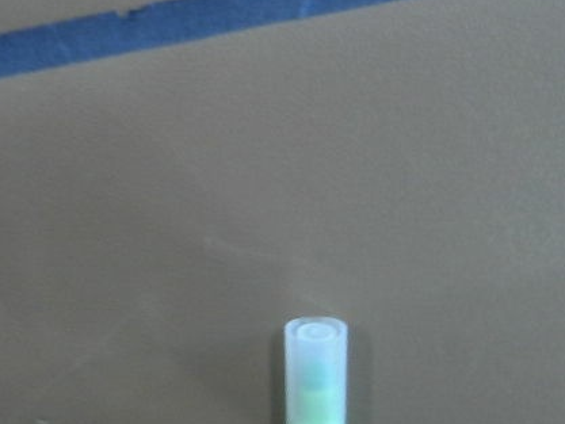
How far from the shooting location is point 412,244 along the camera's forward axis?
0.541 ft

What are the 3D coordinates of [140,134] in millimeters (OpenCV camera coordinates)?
(-35, -19, 151)

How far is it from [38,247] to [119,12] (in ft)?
0.20

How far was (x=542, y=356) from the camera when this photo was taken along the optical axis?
0.18m

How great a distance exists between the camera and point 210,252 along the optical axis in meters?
0.16

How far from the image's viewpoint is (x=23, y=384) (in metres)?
0.17

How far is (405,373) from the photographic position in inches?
6.86

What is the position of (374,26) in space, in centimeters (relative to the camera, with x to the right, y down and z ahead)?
(2.1, -4.3, 15.0)

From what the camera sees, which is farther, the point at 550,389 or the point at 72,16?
the point at 550,389

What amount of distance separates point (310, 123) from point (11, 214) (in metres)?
0.08

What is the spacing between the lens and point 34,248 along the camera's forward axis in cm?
15.6

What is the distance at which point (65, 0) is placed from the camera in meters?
0.14

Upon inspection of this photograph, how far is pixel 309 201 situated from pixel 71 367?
3.07 inches

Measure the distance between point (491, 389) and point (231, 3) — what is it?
12.3 cm

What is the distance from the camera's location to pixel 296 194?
0.16 metres

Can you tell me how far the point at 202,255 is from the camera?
0.16 meters

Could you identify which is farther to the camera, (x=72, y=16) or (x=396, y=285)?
(x=396, y=285)

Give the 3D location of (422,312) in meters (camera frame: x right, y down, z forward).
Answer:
(0.037, 0.026, 0.170)

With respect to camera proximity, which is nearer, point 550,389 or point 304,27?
point 304,27

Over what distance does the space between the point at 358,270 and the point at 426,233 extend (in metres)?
0.02
